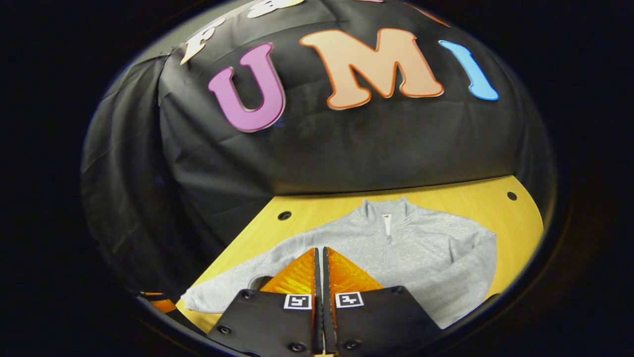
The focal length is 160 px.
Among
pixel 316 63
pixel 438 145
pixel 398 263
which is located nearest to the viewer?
pixel 398 263

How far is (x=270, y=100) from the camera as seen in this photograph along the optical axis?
1.286 feet

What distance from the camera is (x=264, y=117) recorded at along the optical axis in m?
0.431

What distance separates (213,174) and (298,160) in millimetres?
380

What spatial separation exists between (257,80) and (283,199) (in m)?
0.516

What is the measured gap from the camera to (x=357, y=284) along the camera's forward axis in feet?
0.260

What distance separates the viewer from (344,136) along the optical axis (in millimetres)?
449

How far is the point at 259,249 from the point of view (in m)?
0.419

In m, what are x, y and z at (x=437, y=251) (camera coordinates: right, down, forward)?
(0.274, 0.178, 0.253)

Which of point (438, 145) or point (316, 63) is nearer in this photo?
point (316, 63)

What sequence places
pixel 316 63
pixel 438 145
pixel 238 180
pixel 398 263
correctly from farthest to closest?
pixel 238 180
pixel 438 145
pixel 316 63
pixel 398 263

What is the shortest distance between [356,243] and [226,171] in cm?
55.8

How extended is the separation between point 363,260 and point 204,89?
761 millimetres

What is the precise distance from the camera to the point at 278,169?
558mm

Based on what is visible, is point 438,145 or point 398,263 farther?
point 438,145

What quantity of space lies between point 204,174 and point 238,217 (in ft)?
0.873

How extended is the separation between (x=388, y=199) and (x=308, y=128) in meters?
0.358

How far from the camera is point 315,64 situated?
323 millimetres

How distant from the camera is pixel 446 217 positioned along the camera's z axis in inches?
12.34

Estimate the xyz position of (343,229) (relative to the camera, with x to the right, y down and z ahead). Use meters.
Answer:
(0.067, 0.142, 0.404)

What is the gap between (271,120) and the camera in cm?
43.7

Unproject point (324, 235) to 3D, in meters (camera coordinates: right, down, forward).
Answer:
(0.019, 0.163, 0.408)

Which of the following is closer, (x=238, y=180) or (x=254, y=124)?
(x=254, y=124)
